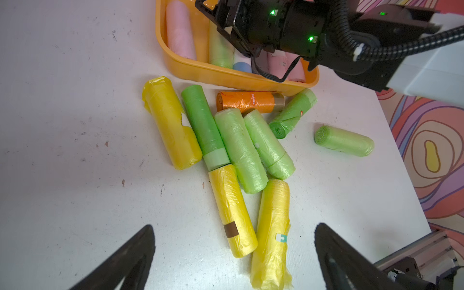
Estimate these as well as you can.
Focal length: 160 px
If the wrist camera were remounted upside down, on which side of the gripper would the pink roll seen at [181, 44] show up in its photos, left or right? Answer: right
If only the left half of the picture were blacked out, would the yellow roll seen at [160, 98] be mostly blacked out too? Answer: yes
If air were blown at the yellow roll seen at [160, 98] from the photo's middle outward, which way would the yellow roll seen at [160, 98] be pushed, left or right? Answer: left
